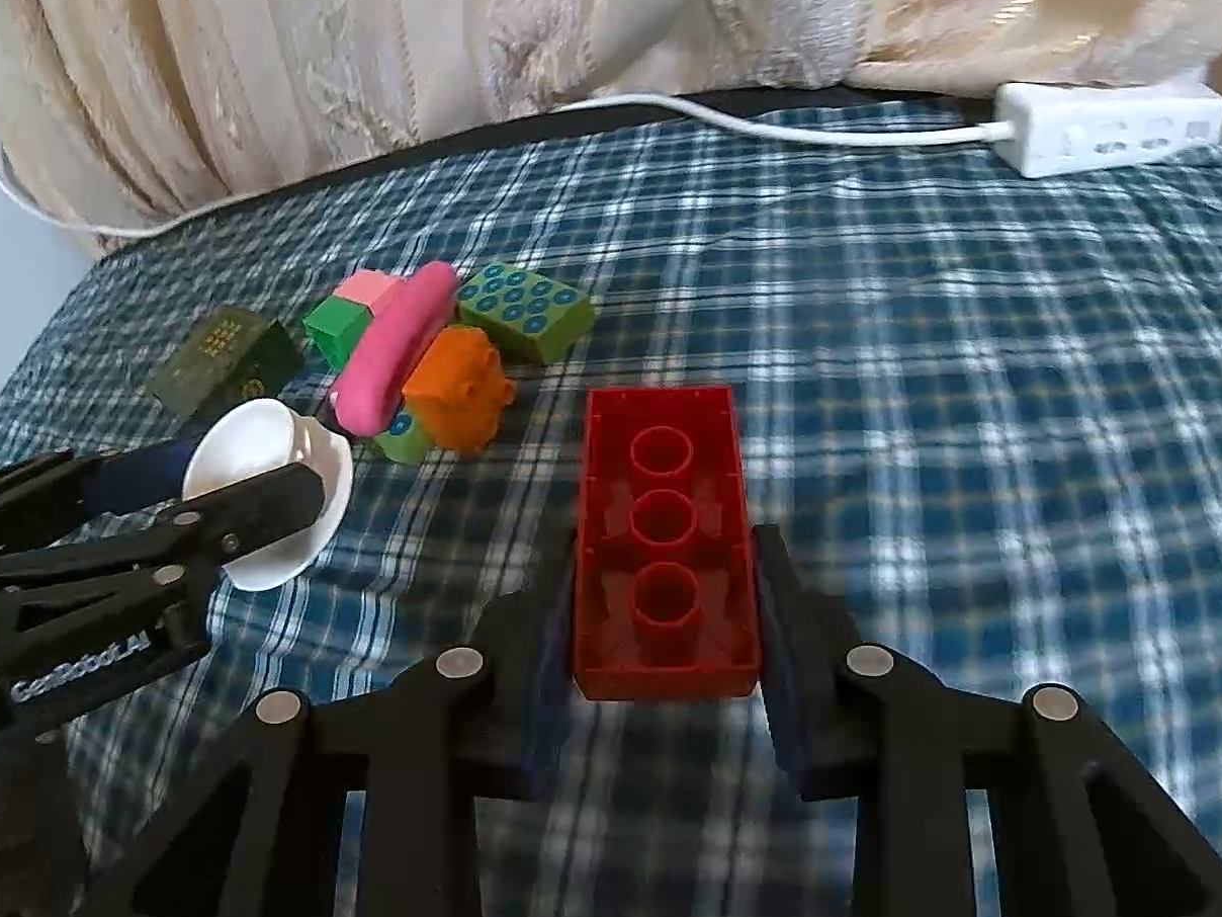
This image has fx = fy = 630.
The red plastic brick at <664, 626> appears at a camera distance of 9.5 cm.
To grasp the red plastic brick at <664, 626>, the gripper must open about 3.1 cm.
